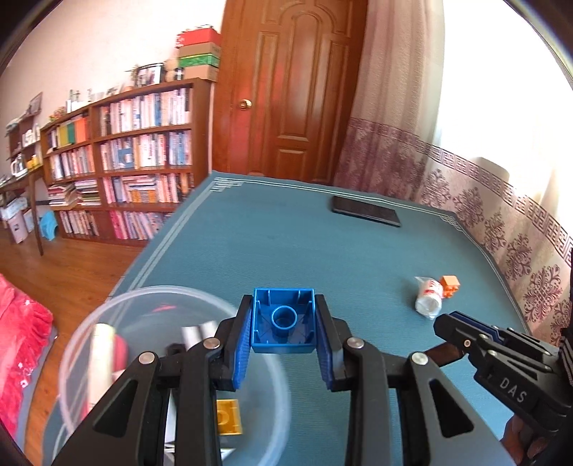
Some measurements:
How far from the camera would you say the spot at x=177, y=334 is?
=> about 20.1 cm
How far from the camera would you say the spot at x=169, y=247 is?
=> about 31.7 cm
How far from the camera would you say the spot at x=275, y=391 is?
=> about 14.5 cm
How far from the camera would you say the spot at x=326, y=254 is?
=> about 34.2 cm
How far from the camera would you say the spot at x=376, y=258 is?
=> about 34.6 cm
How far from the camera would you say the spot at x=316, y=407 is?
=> about 16.1 cm
